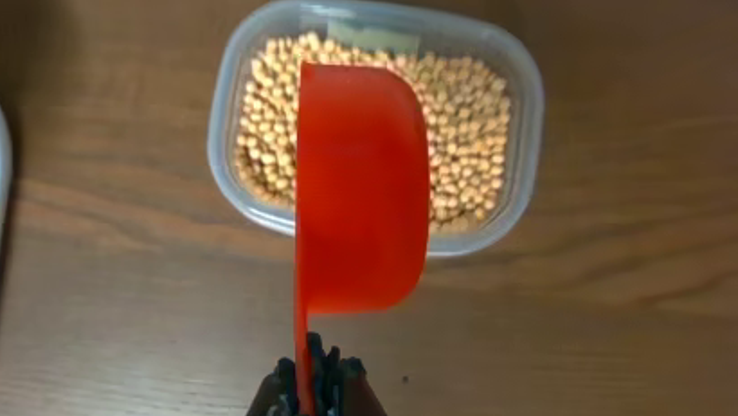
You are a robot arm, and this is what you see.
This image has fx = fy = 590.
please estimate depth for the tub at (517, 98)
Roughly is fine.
approximately 12 inches
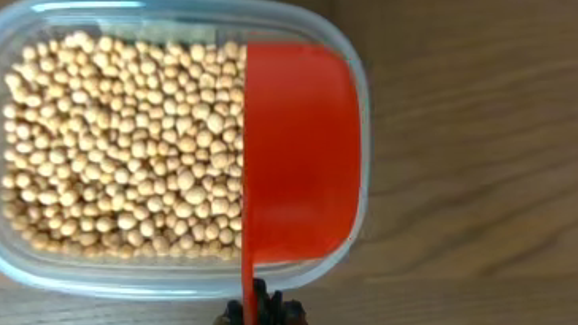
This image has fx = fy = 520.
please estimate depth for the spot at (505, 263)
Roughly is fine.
approximately 12 inches
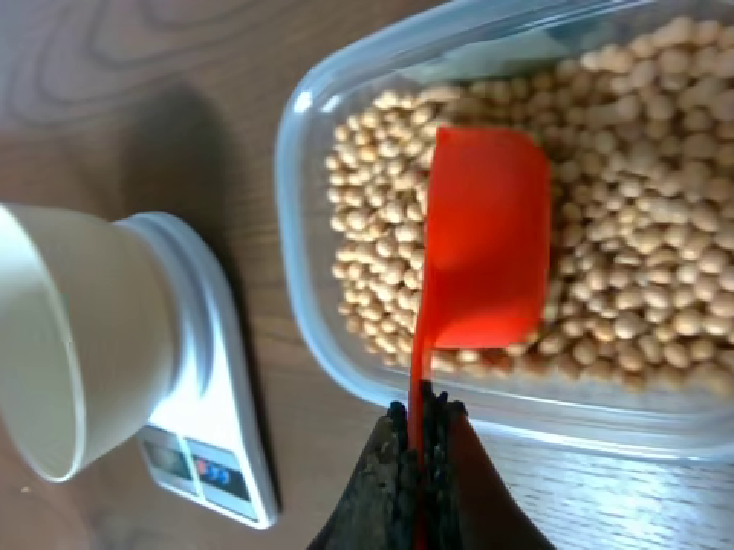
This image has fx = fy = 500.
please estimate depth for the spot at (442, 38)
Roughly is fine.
approximately 5 inches
